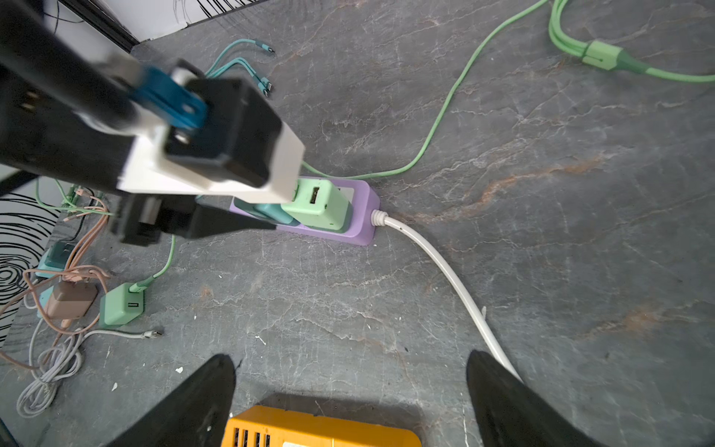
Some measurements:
Prompt: Can you measure the spot at pixel (90, 152) to the orange power strip at pixel (321, 431) in m? Format: JSON
Response: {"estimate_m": 0.217}

Prompt: checking depth order, the spot at pixel (90, 152) or the orange power strip at pixel (321, 431) nearer the camera? Format: JSON
Response: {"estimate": "spot at pixel (90, 152)"}

Prompt: dist the spot at pixel (619, 329) to the purple power strip at pixel (364, 216) in m? Format: JSON
Response: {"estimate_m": 0.178}

